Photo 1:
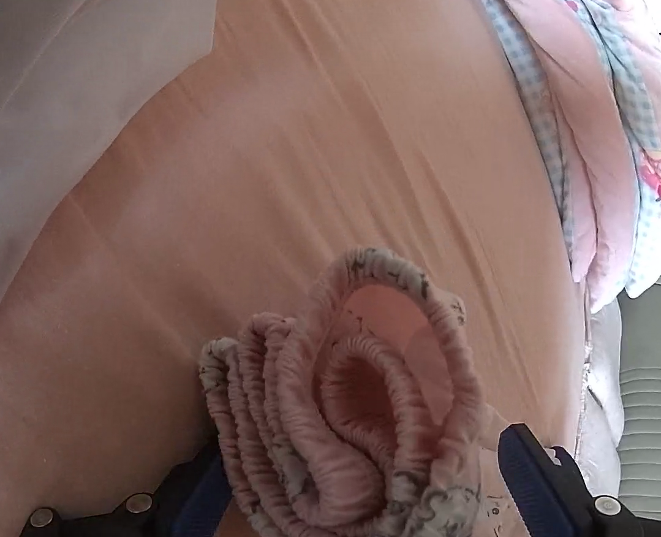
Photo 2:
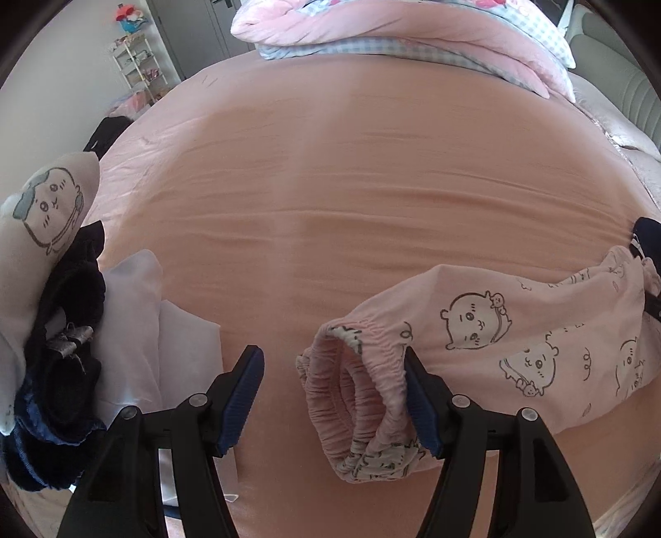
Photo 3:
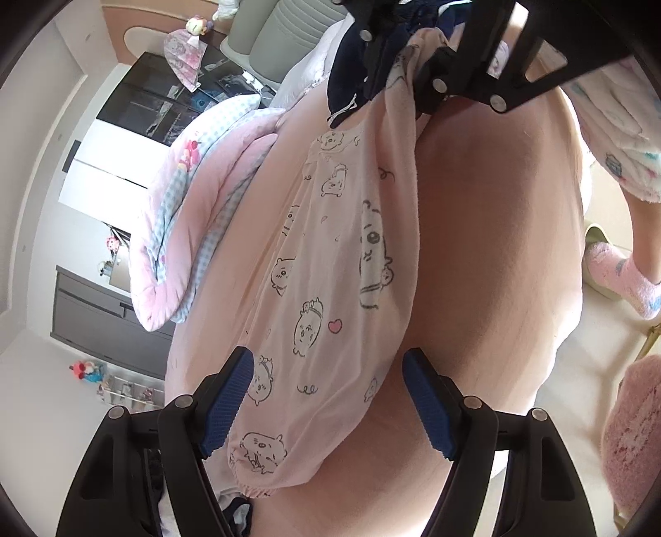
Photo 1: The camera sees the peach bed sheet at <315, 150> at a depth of 15 cm.
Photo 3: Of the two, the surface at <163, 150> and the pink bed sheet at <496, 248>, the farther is the surface at <163, 150>.
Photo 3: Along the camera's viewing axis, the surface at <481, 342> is 9 cm out.
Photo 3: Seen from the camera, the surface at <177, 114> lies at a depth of 122 cm.
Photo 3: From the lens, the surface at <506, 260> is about 9 cm away.
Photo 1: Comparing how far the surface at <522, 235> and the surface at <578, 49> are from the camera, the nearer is the surface at <522, 235>.
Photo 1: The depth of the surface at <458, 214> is 25 cm.
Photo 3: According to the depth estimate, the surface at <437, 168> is 14 cm from the camera.
